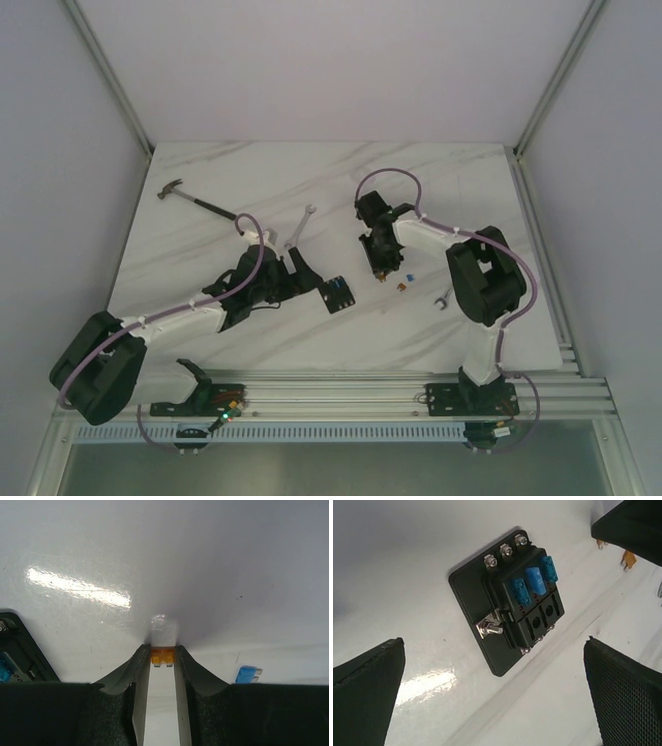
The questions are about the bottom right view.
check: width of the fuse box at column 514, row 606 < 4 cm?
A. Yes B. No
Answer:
B. No
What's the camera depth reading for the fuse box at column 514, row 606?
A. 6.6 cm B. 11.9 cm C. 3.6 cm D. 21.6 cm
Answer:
D. 21.6 cm
